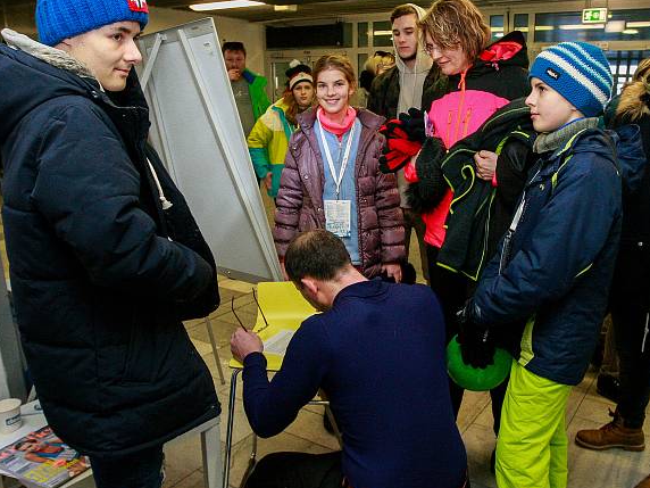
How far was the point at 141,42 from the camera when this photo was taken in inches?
91.0

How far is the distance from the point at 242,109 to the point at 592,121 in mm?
3256

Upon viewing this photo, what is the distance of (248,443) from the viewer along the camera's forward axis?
254cm

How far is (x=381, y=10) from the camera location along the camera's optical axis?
406 inches

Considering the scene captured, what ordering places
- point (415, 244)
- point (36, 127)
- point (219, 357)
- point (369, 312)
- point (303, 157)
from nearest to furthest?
point (36, 127), point (369, 312), point (303, 157), point (219, 357), point (415, 244)

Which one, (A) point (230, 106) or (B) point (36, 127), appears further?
(A) point (230, 106)

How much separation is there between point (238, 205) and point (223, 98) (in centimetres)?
43

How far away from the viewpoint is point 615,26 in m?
8.73

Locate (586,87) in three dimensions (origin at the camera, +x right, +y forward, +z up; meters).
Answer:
(0.66, 1.43, 0.40)

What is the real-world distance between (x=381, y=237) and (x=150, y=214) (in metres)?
1.33

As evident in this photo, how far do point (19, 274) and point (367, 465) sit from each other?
0.92 meters

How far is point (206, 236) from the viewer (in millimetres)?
2572

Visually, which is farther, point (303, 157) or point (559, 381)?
point (303, 157)

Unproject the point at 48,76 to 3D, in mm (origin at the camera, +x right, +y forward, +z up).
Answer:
(-523, 1136, 316)

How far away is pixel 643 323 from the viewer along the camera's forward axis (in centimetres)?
205

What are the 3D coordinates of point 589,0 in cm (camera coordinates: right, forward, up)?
(401, 862, 368)

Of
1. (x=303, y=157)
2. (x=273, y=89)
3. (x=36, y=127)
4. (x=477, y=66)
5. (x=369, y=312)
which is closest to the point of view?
(x=36, y=127)

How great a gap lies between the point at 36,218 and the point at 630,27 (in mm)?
9810

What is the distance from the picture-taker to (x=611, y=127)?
209cm

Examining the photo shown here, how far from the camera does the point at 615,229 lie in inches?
57.1

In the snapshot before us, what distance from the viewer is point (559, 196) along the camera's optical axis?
4.58ft

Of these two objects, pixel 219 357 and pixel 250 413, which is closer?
pixel 250 413

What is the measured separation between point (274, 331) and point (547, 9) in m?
8.98
